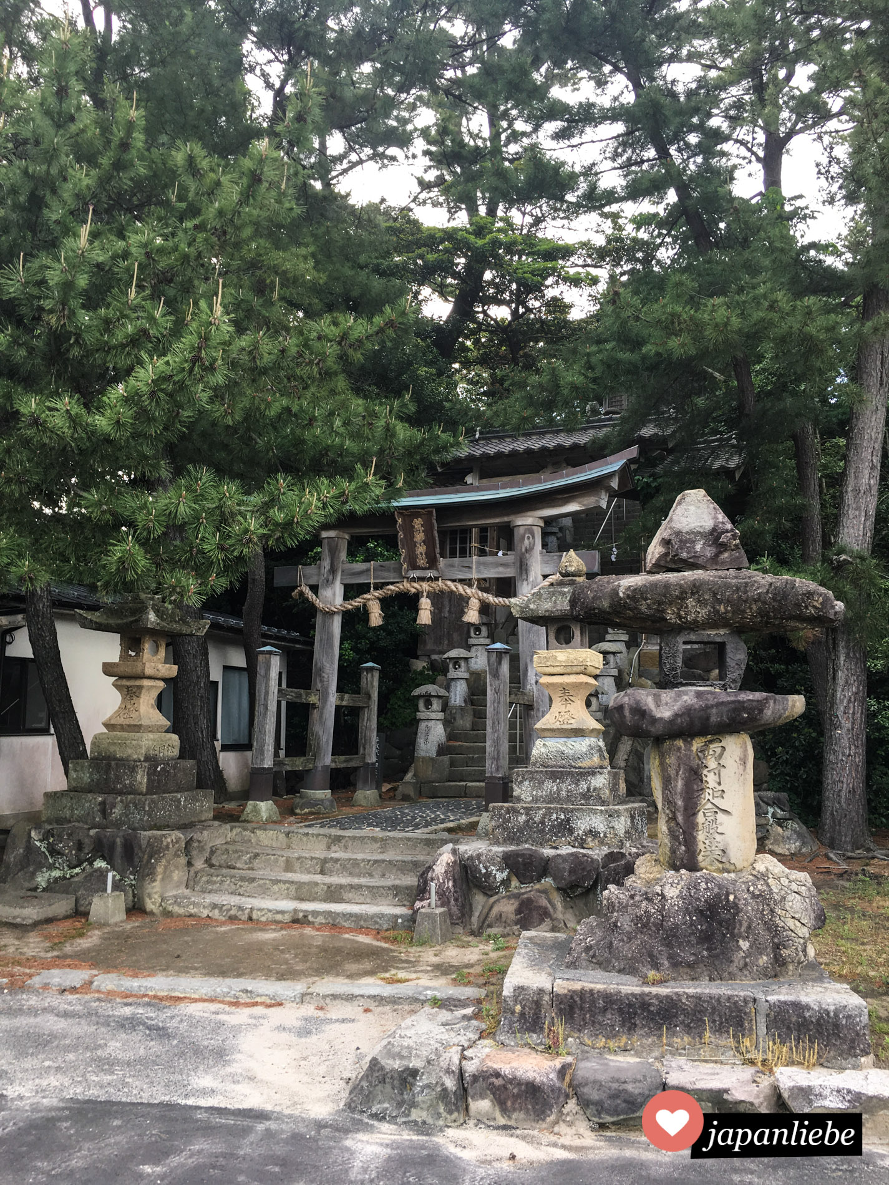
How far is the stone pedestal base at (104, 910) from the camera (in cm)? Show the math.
Edges: (90, 908), (125, 908)
Actual span ≈ 31.1 cm
Span in the image = 125 - 90 = 35 px
Focal length ≈ 850 px
Distance = focal length * actual span / span in the image = 850 * 31.1 / 35 = 755.3 cm
